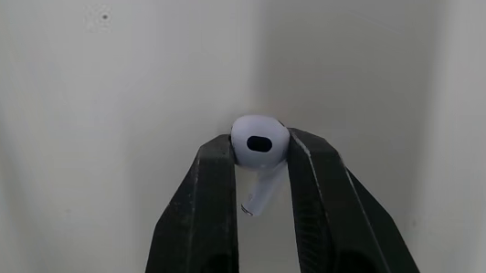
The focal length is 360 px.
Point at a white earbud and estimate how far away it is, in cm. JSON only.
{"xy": [260, 140], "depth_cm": 9.2}
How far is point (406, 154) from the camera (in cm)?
10.5
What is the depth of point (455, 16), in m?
0.09
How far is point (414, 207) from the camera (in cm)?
11.0
